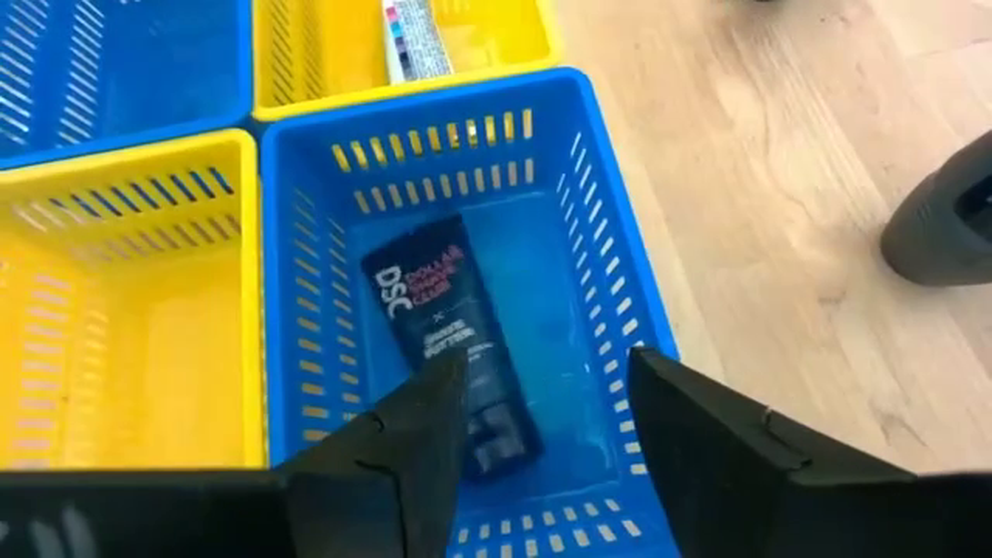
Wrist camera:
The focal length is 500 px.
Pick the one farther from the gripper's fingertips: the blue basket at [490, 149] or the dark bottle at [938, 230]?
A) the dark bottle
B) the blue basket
A
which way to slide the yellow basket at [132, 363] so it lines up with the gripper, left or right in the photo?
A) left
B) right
B
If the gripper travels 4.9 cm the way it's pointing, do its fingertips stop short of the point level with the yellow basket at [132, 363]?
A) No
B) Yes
B
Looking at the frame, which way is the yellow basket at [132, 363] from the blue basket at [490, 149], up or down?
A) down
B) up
A
